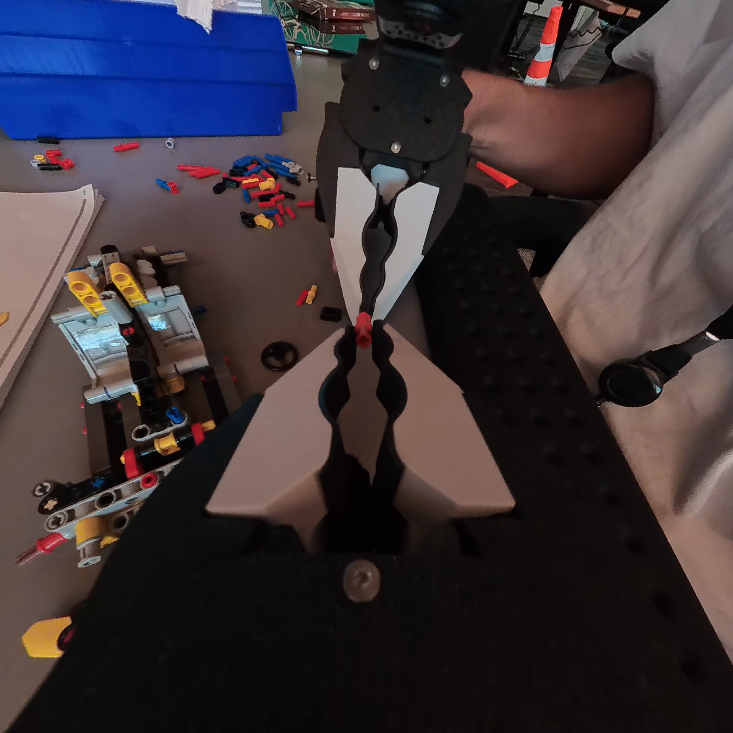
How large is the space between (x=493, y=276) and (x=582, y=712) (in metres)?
0.253

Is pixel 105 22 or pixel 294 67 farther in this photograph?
pixel 294 67

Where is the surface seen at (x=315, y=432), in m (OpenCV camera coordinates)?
(-0.014, 0.018, 0.082)

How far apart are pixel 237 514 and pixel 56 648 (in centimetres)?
12.4

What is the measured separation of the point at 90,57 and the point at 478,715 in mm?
470

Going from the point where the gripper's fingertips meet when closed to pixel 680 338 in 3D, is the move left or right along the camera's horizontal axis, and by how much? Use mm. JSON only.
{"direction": "right", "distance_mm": 205}

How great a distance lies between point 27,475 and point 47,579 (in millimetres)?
52

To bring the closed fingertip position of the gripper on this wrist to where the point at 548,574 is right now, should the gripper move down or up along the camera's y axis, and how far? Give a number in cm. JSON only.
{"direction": "down", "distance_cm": 5.1}

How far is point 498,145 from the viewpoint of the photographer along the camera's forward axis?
27.8 cm

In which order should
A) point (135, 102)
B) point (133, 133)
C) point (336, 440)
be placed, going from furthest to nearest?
point (133, 133), point (135, 102), point (336, 440)

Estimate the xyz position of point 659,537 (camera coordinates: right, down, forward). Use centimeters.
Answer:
(14.6, 8.5, 15.3)

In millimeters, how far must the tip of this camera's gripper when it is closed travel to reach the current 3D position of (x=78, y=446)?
159

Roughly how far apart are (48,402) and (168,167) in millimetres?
265

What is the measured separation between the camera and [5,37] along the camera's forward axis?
247mm

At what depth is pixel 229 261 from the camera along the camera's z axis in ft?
0.818

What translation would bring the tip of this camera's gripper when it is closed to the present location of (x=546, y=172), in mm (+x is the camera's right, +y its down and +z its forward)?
(170, -170, 139)

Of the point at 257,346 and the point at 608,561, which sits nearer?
the point at 608,561

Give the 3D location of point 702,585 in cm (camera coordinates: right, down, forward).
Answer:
(18.6, 12.1, 17.0)

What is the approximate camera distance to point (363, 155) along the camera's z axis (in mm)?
192

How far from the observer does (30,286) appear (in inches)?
8.17

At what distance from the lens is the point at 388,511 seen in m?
0.162

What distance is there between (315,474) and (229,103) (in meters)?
0.431

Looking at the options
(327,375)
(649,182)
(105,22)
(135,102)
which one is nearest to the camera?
(327,375)

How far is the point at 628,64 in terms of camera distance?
0.850 feet

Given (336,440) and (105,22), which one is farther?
(105,22)

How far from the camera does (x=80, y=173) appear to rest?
0.940 feet

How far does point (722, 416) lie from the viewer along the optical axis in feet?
0.564
